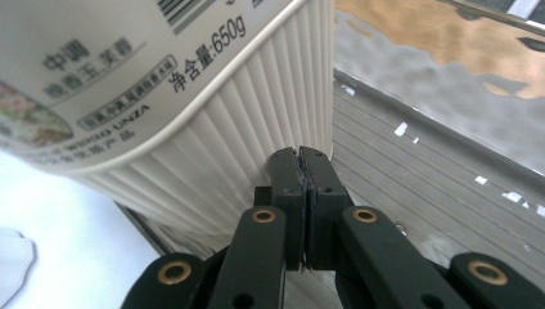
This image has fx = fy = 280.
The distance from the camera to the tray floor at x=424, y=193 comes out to 0.158 meters.
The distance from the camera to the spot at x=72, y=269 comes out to 0.170 meters.
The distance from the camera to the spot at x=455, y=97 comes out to 0.154 meters.
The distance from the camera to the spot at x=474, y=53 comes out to 0.129 meters.
